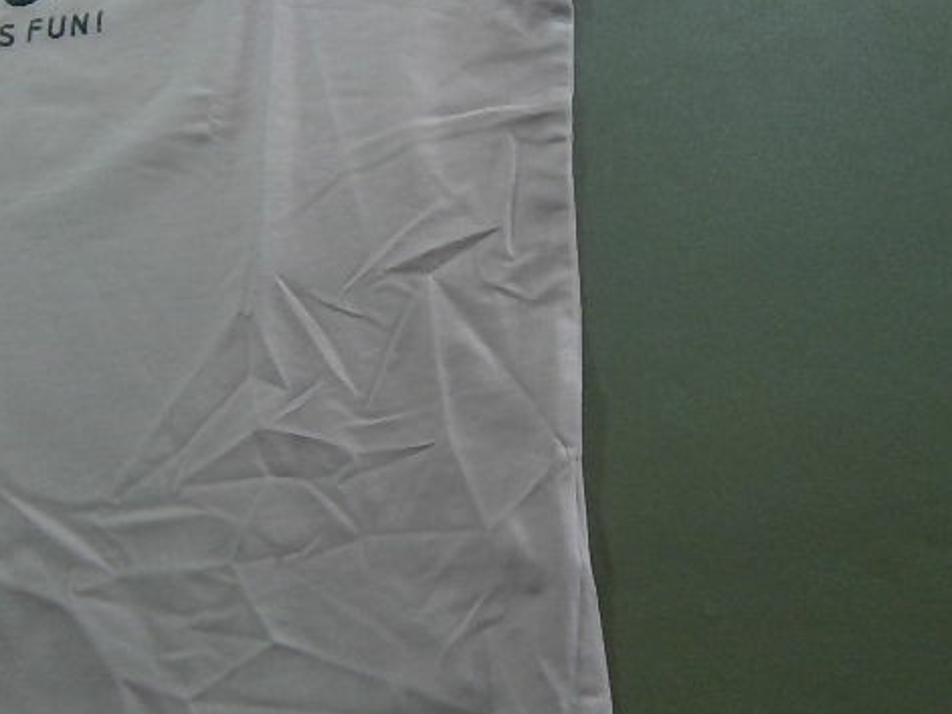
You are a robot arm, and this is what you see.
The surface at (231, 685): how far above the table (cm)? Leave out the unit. 0.0
